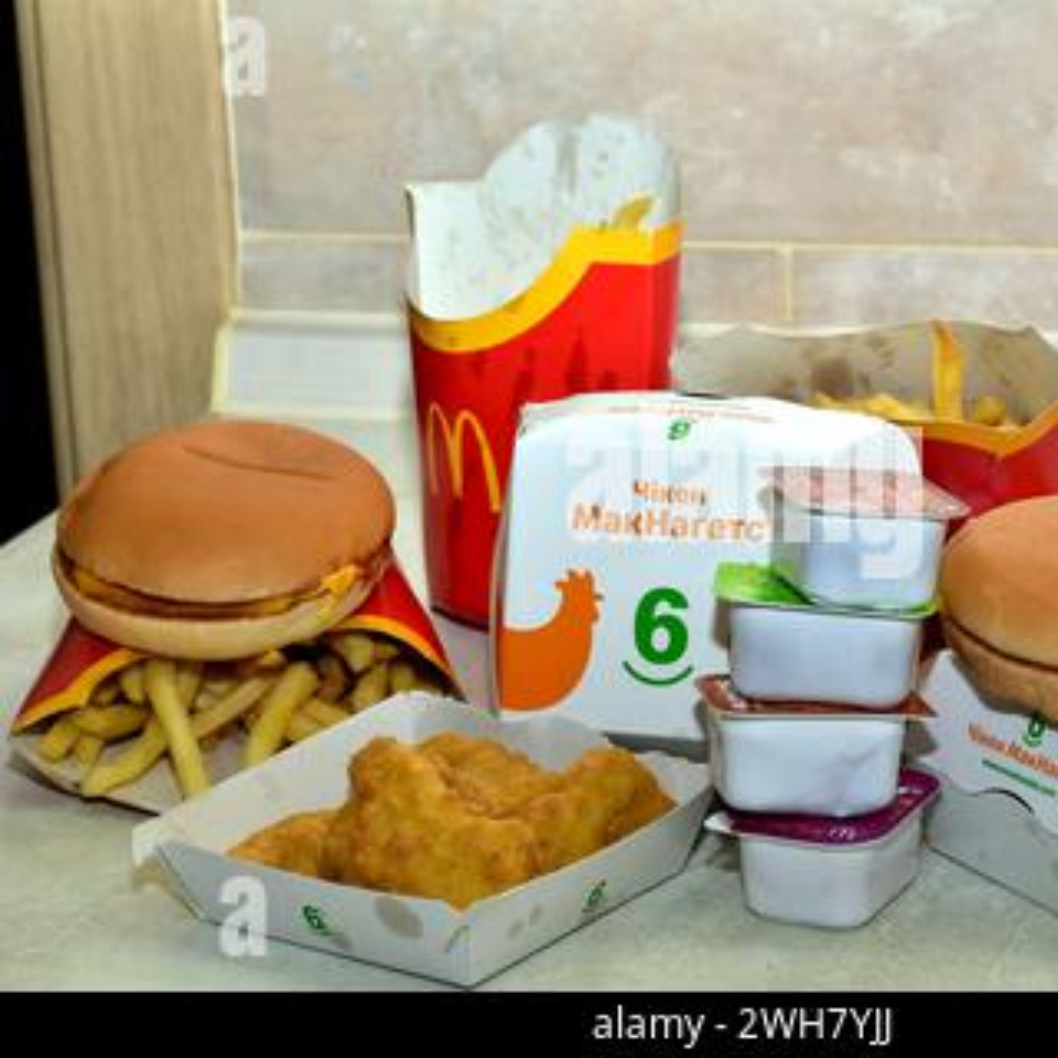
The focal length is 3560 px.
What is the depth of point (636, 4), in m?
1.324
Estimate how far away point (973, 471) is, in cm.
97.5
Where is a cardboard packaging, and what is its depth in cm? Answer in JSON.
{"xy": [405, 914], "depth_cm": 83.4}
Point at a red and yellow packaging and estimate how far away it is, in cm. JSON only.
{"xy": [110, 656], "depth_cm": 93.3}
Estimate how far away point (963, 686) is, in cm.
90.4
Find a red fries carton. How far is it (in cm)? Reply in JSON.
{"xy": [533, 319], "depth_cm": 105.3}
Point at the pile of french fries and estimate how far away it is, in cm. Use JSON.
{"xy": [226, 709], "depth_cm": 94.6}
